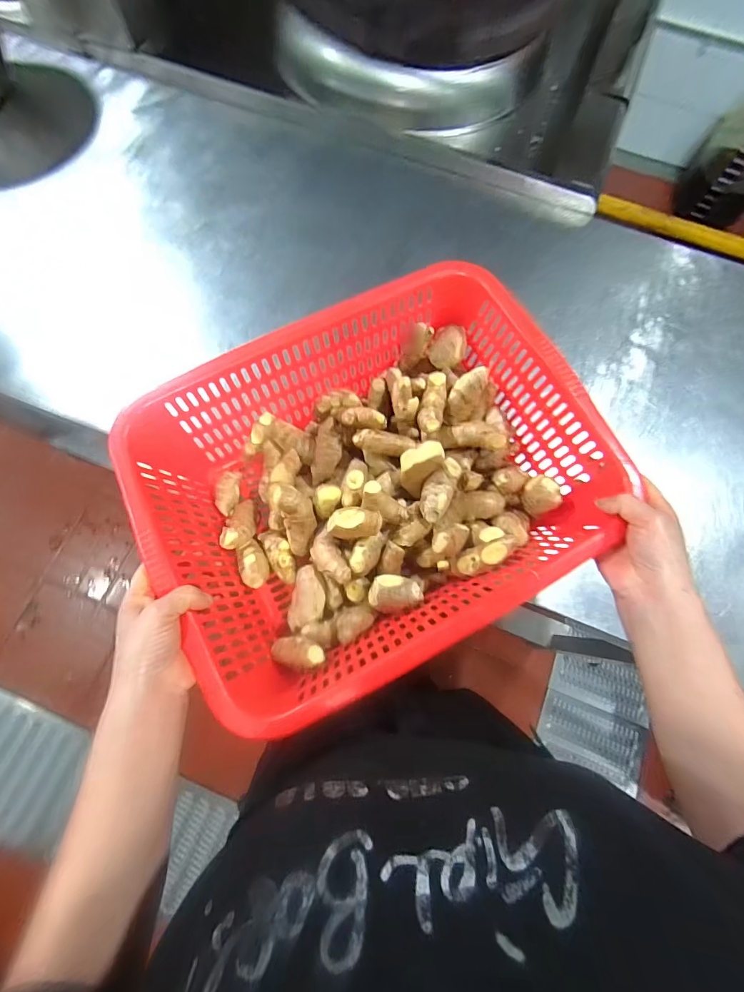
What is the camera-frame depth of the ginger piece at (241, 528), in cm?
46.5
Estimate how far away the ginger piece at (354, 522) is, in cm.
42.2
